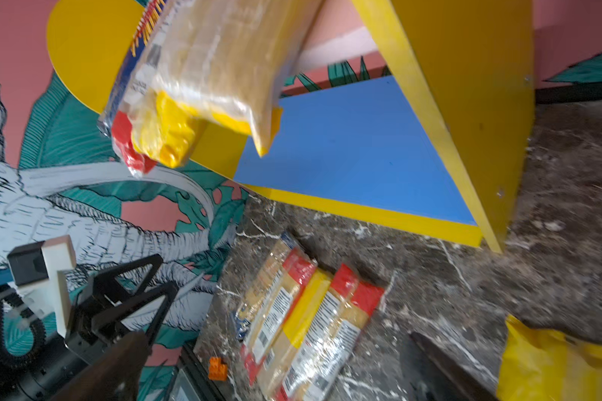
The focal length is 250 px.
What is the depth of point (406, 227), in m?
0.45
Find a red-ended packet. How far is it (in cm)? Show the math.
Location: (298, 267)
Opposite edges: (244, 366), (305, 254)
Apparent span = √((305 − 244)² + (366 − 254)²) = 128 px
Physical span ≈ 28.0 cm
Distance from the camera = focal length × physical span / apparent span = 250 × 28.0 / 128 = 54.7 cm
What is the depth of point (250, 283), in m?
0.64
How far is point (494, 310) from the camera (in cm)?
34.8
